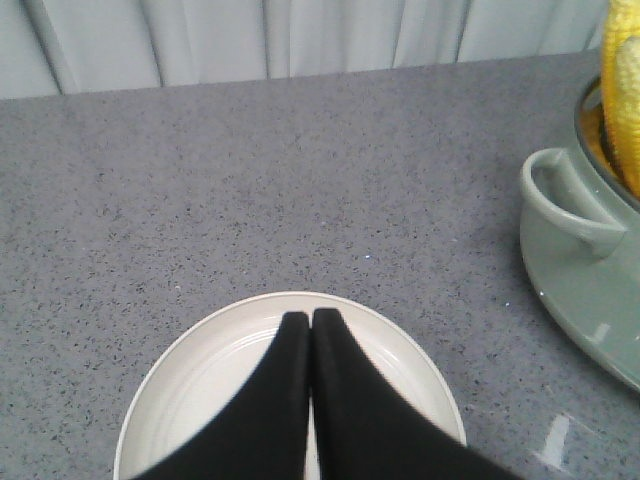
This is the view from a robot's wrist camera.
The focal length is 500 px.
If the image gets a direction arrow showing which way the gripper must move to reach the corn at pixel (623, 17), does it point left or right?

Right

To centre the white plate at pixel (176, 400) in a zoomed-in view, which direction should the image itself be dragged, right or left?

Right

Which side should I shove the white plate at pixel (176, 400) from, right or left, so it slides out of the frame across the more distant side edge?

Left

